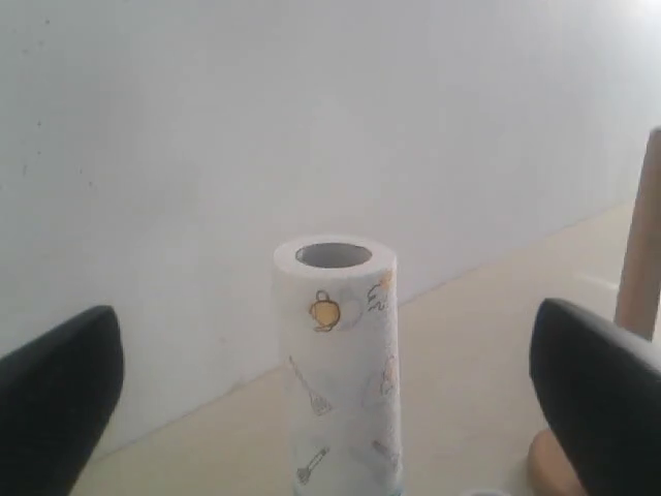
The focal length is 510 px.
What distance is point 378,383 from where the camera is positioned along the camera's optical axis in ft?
1.028

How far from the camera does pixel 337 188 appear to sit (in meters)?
0.671

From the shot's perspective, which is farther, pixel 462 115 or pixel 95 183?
pixel 462 115

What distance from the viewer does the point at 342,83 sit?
0.631 m

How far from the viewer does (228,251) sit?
58.3 cm

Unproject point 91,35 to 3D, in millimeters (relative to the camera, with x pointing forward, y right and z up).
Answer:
(439, -203, 162)

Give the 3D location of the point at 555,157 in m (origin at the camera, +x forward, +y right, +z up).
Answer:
(1.047, 0.463, 0.138)

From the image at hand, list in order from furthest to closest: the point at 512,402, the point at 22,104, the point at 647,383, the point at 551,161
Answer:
the point at 551,161, the point at 512,402, the point at 22,104, the point at 647,383

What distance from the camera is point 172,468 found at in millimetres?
501

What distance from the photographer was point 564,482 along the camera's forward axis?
1.383ft

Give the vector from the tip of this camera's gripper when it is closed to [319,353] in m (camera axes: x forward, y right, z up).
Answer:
(0.182, -0.007, -0.044)

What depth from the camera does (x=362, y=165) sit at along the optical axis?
691 mm

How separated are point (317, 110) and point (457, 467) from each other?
41.3 centimetres

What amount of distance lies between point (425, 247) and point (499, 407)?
0.320 m

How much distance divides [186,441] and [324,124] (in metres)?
0.391

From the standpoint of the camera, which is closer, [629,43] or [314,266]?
[314,266]

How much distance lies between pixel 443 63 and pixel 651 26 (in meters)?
0.750

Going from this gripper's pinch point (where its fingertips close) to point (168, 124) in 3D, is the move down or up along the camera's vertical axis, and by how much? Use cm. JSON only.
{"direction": "up", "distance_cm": 13.1}

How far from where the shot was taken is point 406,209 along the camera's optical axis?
0.777m

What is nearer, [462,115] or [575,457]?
[575,457]

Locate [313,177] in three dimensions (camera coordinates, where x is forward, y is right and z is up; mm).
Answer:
(639, -19, 60)

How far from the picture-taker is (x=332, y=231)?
2.245 ft

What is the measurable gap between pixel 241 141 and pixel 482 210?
0.521 meters

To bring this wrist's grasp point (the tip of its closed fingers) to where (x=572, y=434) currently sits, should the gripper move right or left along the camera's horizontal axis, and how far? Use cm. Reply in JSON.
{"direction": "right", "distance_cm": 4.9}

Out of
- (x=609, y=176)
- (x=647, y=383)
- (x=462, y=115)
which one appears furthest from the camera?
(x=609, y=176)

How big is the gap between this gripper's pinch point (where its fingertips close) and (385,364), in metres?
0.205

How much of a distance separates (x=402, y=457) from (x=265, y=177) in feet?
1.082
